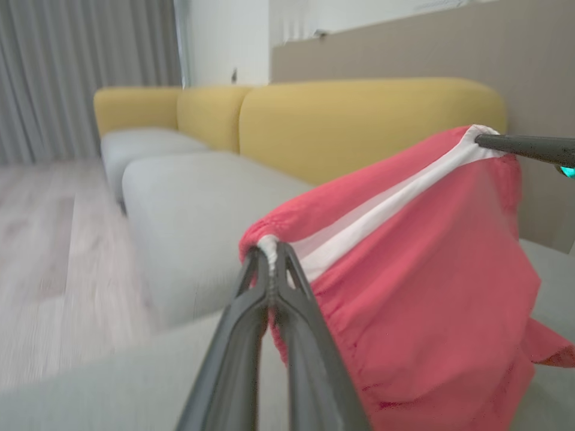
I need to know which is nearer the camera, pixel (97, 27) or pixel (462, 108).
pixel (462, 108)

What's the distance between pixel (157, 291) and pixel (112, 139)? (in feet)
5.4 feet

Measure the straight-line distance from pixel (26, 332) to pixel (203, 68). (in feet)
8.1 feet

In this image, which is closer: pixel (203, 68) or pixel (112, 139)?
pixel (112, 139)

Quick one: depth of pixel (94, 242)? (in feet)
4.2 feet

